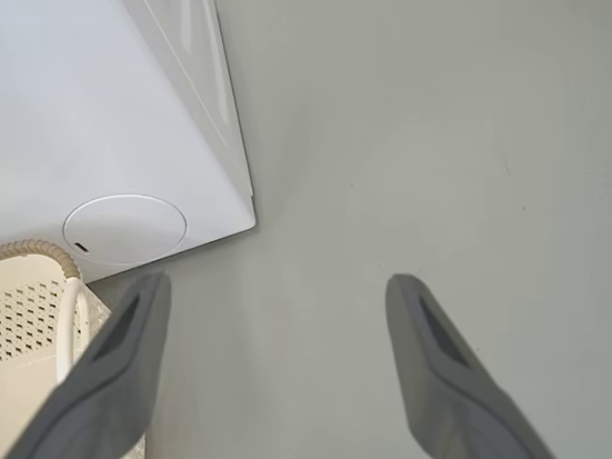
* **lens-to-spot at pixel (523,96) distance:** 0.533 m
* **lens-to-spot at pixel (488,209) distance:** 0.483 m
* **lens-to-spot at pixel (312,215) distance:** 0.526 m
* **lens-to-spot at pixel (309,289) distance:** 0.488 m
